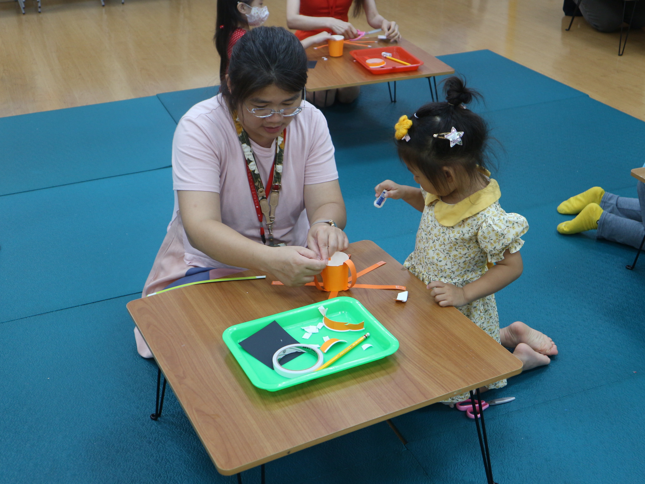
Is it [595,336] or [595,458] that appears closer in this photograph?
[595,458]

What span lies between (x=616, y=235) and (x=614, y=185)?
0.63 meters

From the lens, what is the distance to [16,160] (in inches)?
142

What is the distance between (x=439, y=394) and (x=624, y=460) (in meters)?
0.91

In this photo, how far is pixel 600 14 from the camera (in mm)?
5672

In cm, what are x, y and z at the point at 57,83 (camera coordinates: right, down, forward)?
(-221, -132, 486)

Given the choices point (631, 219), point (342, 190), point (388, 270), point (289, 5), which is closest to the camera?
point (388, 270)

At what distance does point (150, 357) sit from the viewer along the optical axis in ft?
7.02

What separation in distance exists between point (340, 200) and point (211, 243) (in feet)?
1.53

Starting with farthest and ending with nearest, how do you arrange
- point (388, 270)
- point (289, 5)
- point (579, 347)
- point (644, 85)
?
point (644, 85)
point (289, 5)
point (579, 347)
point (388, 270)

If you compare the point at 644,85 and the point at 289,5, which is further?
the point at 644,85

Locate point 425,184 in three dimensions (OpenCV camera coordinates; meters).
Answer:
(0.29, -0.16, 1.64)

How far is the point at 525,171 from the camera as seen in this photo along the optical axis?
3416 mm

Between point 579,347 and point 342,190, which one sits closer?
point 579,347

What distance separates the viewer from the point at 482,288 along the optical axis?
1.59 m

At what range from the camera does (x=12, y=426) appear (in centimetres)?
188

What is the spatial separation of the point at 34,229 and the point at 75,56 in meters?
3.25

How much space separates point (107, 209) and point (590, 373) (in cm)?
244

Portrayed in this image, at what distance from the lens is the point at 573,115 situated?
4.07 meters

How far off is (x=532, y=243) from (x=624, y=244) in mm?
431

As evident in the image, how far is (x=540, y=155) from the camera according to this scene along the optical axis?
11.8ft

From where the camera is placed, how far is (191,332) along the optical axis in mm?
1380

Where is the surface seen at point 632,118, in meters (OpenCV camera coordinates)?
(2.14, -0.85, 4.02)
